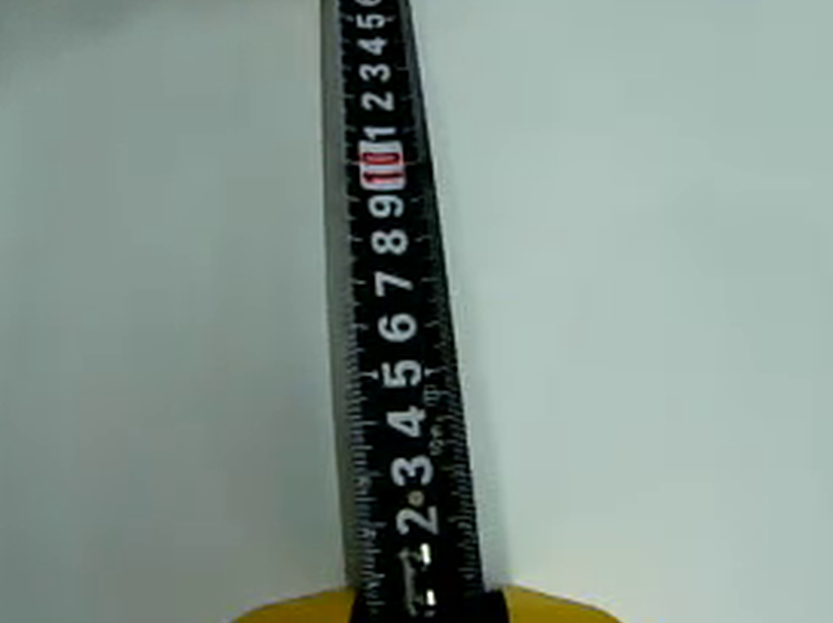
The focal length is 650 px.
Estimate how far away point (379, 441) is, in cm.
12.0
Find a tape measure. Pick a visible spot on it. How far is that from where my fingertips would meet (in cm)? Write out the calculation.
Where the fingertips would meet: pixel (444, 566), depth ≈ 12.5 cm
Tape measure: pixel (404, 441), depth ≈ 11.9 cm
Ahead = object depth - fingertip depth = 11.9 - 12.5 = -0.6 cm
Right of the fingertips ≈ -0.8 cm
Down from the fingertips ≈ -2.9 cm
Total distance = √(ahead² + right² + down²) = √((-0.6)² + (-0.8)² + (-2.9)²) = 3.1 cm
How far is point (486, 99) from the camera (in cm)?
17.3
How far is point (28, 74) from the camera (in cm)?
18.5
